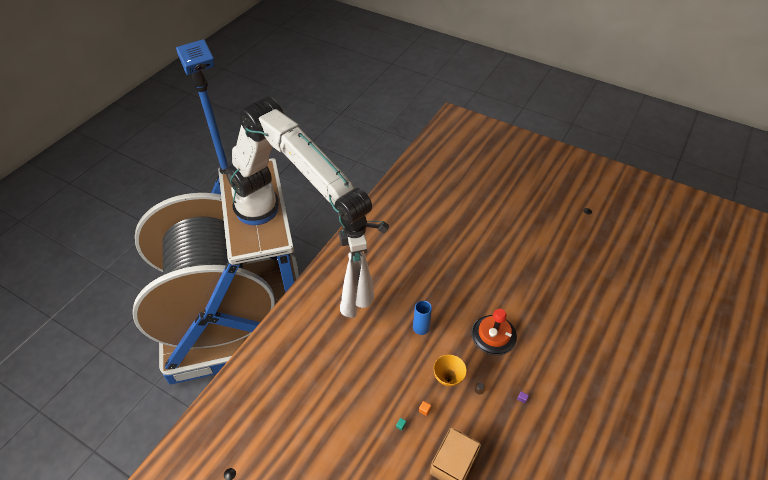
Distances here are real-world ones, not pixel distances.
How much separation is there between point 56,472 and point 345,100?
2833mm

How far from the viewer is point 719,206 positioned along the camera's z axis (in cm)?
233.9

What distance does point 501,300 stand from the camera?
2.042m

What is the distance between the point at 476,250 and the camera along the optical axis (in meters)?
2.190

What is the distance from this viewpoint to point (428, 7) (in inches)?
180.16

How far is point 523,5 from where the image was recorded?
13.636 ft

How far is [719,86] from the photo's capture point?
3832 millimetres

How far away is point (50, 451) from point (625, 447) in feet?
7.673

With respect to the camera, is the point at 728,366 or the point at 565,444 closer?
the point at 565,444

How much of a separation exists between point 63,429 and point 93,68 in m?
2.437

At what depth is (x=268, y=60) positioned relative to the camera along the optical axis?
4.410m

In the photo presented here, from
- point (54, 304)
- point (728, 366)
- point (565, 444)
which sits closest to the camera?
point (565, 444)

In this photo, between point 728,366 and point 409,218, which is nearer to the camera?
point 728,366

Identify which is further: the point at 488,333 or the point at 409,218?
the point at 409,218

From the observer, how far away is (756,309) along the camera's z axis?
2019 millimetres

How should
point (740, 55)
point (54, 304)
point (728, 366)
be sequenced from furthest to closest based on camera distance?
1. point (740, 55)
2. point (54, 304)
3. point (728, 366)

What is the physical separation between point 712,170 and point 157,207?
330.8 cm

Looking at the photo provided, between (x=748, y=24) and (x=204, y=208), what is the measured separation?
341.7 cm

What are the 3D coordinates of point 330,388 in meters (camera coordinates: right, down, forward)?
(-0.172, 0.478, 1.825)

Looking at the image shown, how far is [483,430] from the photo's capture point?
173.8 cm

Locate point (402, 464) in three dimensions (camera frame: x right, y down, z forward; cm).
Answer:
(5.5, 66.3, 167.2)

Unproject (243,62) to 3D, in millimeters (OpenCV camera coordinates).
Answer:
(-1089, -1376, 4392)

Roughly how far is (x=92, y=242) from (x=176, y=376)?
1.145 m
